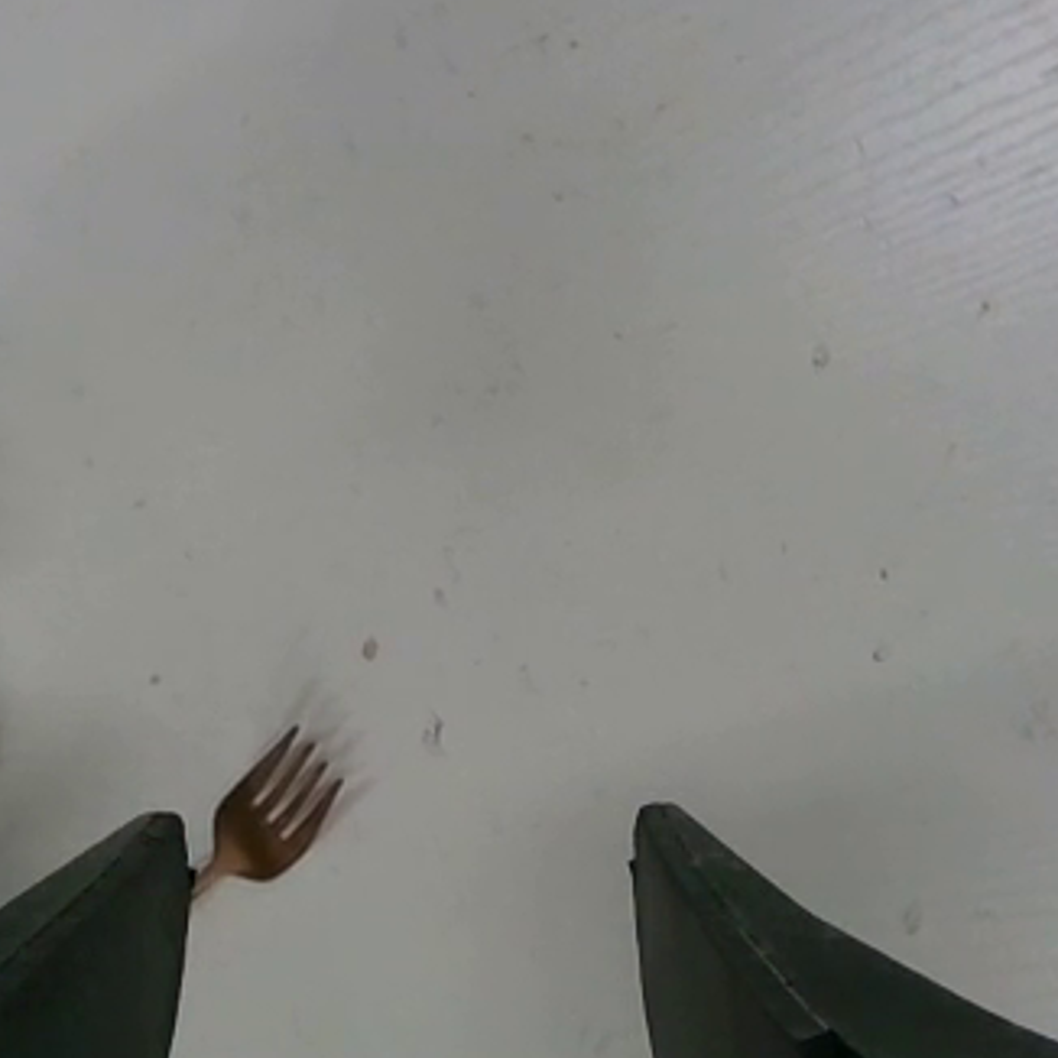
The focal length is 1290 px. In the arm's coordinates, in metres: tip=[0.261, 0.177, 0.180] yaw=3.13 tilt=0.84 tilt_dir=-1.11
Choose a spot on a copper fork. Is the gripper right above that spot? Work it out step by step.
Copper fork: at (270, 816)
Spot straight below the gripper: (747, 659)
Gap right in the picture ≈ -0.127 m
Gap up in the picture ≈ -0.049 m
Picture right, in the arm's axes = (cos(yaw), sin(yaw)) = (cos(3.13), sin(3.13)) = (-1.000, 0.012)
Picture up, in the arm's axes = (-sin(yaw), cos(yaw)) = (-0.012, -1.000)
Move = gap right × picture right + gap up × picture up = -0.127 × (-1.000, 0.012) + (-0.049) × (-0.012, -1.000) = (0.128, 0.047) m
Goal = tip + move = (0.261, 0.177) + (0.128, 0.047) = (0.389, 0.224) m
Length of the move = √(0.128² + 0.047²) = 0.136 m
Lined up (within 0.02 m)? 0.136 ≥ 0.02, so no
